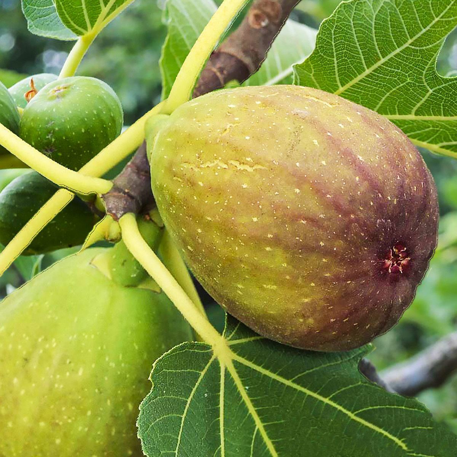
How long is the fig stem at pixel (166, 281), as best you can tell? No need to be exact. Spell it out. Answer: Three centimetres.
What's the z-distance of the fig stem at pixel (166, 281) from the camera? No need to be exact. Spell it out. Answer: Twenty centimetres.
